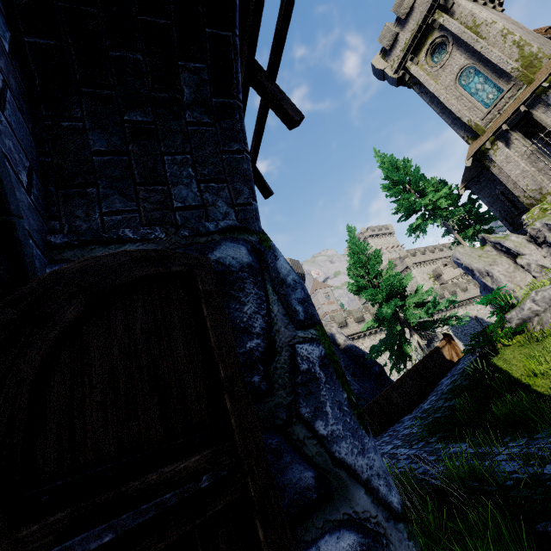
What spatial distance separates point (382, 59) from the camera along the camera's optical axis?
85.4ft

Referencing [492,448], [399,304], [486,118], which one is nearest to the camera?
[492,448]

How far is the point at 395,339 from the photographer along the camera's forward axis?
15.1 meters

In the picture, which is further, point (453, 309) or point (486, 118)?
point (453, 309)

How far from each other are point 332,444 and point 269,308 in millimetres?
633

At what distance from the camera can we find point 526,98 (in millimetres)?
17172

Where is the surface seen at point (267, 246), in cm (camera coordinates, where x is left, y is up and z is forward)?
(5, 17, 160)

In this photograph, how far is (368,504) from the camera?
3.41 ft

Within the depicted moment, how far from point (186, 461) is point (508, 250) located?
76.7ft

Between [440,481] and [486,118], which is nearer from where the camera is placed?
[440,481]

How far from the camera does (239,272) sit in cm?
143

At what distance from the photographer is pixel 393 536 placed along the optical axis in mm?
1014

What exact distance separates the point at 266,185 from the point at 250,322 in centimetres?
334

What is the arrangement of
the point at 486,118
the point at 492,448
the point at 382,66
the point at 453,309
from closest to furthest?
the point at 492,448 → the point at 486,118 → the point at 382,66 → the point at 453,309

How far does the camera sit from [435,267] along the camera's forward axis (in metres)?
61.1

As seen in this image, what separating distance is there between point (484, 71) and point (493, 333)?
775 inches

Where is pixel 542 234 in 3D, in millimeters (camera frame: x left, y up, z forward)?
(-15768, 2412, 16250)

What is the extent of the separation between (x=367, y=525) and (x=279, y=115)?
139 inches

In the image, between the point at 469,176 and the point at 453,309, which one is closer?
the point at 469,176

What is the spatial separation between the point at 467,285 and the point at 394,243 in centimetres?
3218

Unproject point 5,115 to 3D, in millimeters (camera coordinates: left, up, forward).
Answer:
(1023, 605, 1044)

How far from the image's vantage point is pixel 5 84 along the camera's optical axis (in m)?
1.09

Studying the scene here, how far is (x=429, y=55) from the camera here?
2267 cm
